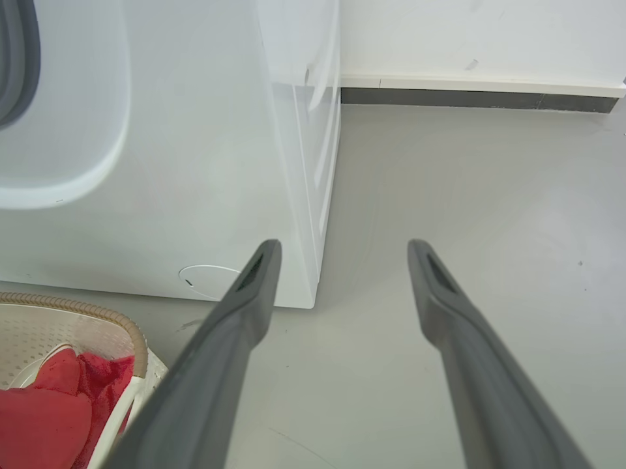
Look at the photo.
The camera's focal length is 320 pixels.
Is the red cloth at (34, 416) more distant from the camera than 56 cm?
No.
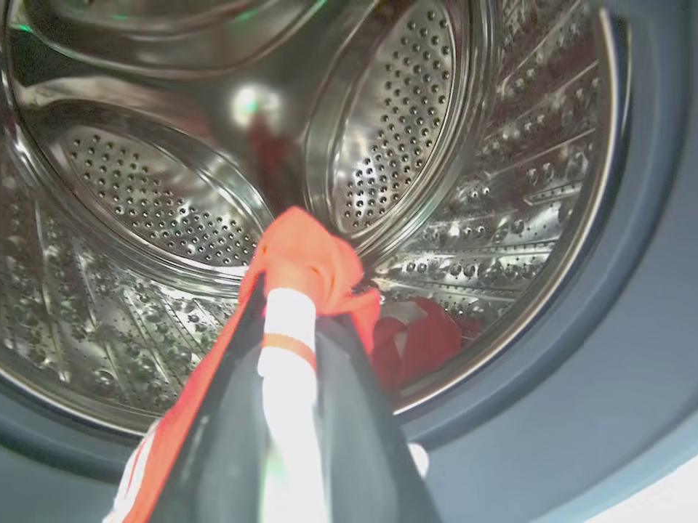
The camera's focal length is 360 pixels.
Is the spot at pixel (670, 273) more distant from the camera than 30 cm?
No.
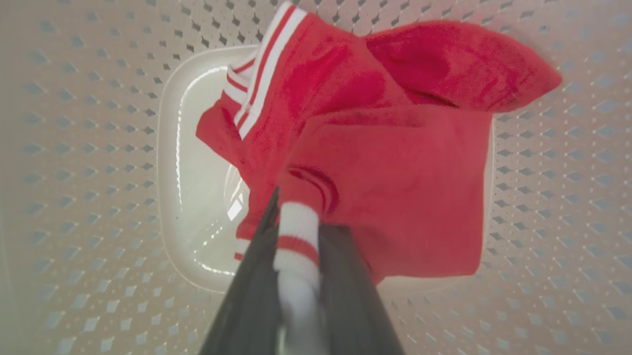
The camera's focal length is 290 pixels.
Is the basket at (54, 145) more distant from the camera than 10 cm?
Yes.
